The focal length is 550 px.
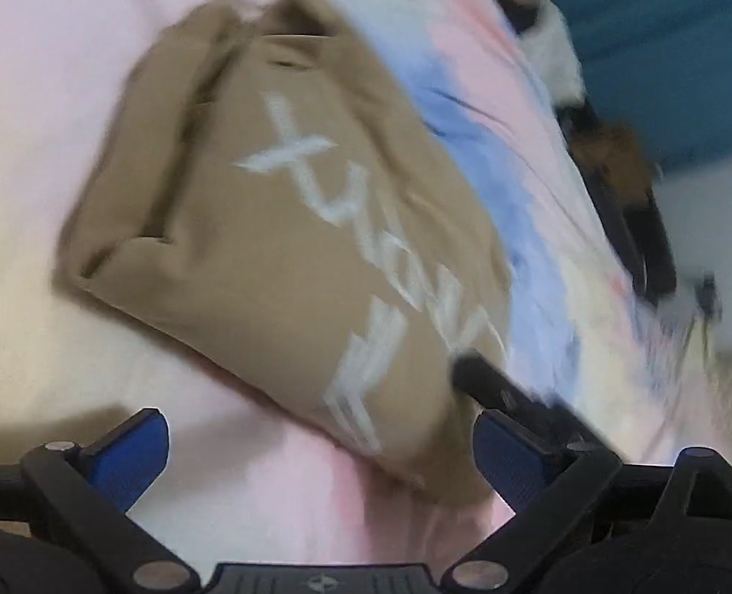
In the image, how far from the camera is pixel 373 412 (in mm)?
211

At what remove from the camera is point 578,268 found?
29.62 inches

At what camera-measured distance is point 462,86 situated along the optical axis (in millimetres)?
517

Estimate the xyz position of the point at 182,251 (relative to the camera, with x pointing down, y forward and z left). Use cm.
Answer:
(-1.4, 15.4, 5.4)

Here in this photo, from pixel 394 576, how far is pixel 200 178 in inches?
5.49

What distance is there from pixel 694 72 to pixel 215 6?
2.022m

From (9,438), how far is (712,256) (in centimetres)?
218.3

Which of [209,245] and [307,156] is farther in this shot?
[307,156]

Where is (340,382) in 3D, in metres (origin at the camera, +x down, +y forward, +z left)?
(0.031, 0.196, 0.009)

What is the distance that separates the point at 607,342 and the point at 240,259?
78.1cm

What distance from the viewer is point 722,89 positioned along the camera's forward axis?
64.26 inches

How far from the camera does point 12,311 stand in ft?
0.444

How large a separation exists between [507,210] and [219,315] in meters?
0.433

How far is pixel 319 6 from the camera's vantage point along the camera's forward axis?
241mm

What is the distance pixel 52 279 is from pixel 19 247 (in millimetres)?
15

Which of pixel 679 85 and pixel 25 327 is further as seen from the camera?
pixel 679 85

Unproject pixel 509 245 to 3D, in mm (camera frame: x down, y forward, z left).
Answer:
(-49, 513, -140)

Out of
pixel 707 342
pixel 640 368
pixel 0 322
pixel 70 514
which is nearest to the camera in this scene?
pixel 70 514

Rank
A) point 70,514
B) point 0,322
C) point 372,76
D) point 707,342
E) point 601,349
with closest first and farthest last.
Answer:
point 70,514 < point 0,322 < point 372,76 < point 601,349 < point 707,342

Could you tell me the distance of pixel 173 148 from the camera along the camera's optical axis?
19.0cm

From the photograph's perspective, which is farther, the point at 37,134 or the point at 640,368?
the point at 640,368

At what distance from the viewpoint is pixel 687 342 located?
147.1 cm

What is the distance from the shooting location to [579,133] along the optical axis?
6.087 ft
